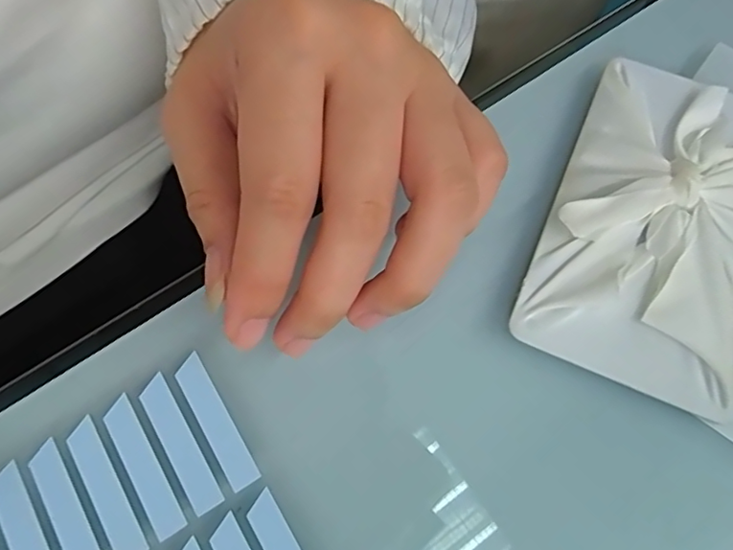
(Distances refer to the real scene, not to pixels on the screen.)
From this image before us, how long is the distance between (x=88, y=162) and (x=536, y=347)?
209 millimetres

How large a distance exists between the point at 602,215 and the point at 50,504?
0.603 ft

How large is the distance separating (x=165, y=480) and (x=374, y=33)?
13.5 cm

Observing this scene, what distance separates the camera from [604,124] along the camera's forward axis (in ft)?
0.608

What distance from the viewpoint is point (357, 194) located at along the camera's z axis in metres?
0.134

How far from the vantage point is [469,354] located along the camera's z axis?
17.2cm

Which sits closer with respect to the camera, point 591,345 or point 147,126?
point 591,345

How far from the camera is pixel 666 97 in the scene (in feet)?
0.622

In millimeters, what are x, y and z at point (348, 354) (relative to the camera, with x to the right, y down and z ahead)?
(-6, 26, 178)

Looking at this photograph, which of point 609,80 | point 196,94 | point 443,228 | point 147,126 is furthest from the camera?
point 147,126

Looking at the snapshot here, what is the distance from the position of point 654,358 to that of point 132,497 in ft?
0.517

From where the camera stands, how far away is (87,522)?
0.157 meters

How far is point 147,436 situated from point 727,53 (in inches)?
9.49

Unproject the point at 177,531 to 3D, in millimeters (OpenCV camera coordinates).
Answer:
(-53, 72, 155)

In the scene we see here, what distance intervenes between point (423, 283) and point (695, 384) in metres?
0.088

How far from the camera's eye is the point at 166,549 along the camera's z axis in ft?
0.506

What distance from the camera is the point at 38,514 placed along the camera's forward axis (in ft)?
0.519

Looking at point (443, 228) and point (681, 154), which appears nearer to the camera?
point (443, 228)

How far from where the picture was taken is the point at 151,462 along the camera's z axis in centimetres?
16.2

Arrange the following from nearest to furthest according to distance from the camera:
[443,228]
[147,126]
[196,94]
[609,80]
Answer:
[443,228], [196,94], [609,80], [147,126]

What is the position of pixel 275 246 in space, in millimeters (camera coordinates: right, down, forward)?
(-23, -7, 138)

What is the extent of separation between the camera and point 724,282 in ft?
0.537
